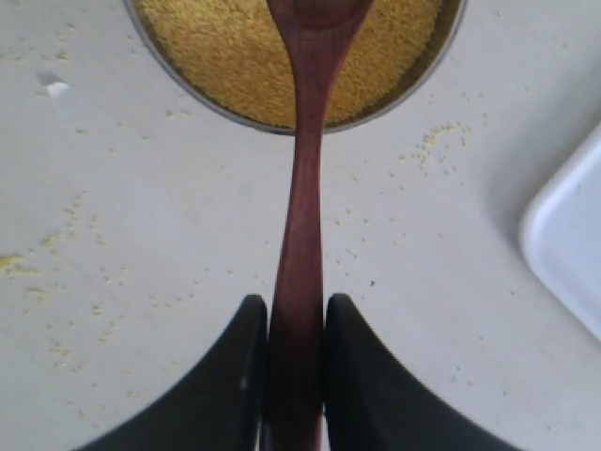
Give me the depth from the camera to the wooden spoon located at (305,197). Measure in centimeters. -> approx. 10.6 cm
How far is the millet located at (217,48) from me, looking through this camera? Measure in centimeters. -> approx. 19.9 cm
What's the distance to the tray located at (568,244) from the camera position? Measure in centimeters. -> approx. 27.6 cm
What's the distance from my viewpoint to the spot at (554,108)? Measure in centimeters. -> approx. 26.8 cm
